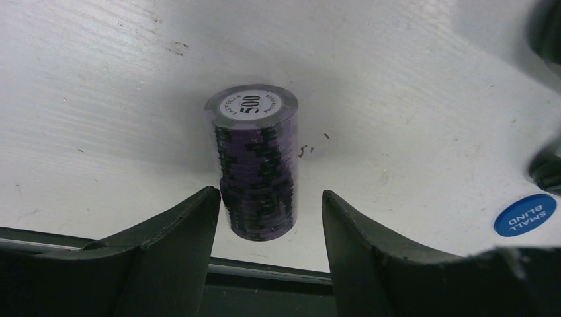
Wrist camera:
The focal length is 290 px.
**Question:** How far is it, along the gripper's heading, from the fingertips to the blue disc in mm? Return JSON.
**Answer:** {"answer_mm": 35}

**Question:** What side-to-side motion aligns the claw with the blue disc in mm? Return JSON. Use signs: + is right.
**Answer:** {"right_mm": 209}

